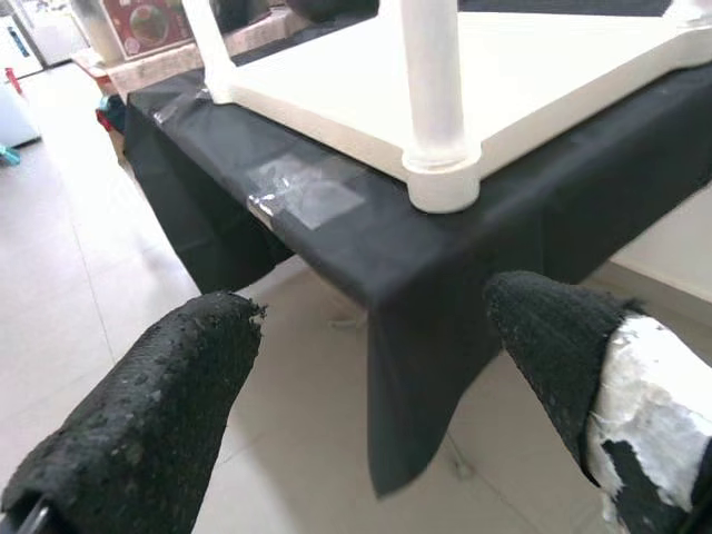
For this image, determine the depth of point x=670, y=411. In this image, the depth of point x=670, y=411 is roughly 0.058m.
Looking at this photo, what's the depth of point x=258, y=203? Looking through the camera, point x=258, y=203 is about 0.422m away.
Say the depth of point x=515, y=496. The range from the camera to point x=515, y=496 is 0.819m.
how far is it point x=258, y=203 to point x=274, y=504 The direct distance between point x=258, y=203 and point x=274, y=504 works out to 0.705m.
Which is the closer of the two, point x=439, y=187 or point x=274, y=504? Between point x=274, y=504 and point x=439, y=187, the nearer to the camera turns out to be point x=439, y=187.
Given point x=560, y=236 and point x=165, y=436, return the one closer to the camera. Of point x=560, y=236 and point x=165, y=436, the camera is closer to point x=165, y=436.
